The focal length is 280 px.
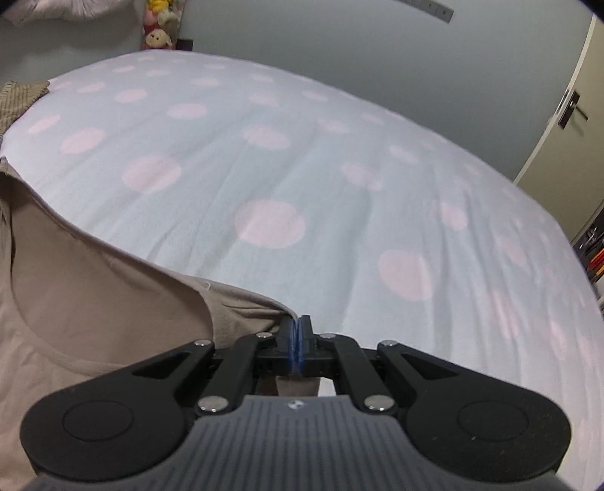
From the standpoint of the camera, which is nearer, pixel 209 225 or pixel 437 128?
pixel 209 225

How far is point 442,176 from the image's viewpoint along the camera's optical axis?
49.6 centimetres

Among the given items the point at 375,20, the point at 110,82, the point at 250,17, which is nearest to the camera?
the point at 110,82

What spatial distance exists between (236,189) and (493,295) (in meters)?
0.33

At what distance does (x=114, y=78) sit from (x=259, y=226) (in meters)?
0.59

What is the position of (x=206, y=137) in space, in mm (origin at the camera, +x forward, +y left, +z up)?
(352, 123, 163)

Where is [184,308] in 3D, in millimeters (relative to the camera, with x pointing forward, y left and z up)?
(169, 71, -32)

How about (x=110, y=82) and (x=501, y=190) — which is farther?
(x=501, y=190)

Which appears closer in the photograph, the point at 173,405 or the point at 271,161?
the point at 173,405

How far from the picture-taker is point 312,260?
25.4 centimetres

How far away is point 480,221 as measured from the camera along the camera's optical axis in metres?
0.42

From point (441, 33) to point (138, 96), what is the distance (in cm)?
138.7

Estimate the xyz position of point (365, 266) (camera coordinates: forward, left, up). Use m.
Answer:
(0.268, -0.066, -0.009)

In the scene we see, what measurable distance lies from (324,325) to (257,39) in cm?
165.9

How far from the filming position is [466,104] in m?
1.10

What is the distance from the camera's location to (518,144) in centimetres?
107.2

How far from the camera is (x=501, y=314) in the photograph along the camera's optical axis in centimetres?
27.5

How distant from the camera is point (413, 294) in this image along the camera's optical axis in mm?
259

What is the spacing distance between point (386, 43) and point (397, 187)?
120.8 centimetres

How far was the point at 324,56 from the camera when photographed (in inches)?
47.79

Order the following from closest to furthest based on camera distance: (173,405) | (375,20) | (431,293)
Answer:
(173,405) → (431,293) → (375,20)

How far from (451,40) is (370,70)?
471 millimetres

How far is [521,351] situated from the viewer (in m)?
0.24
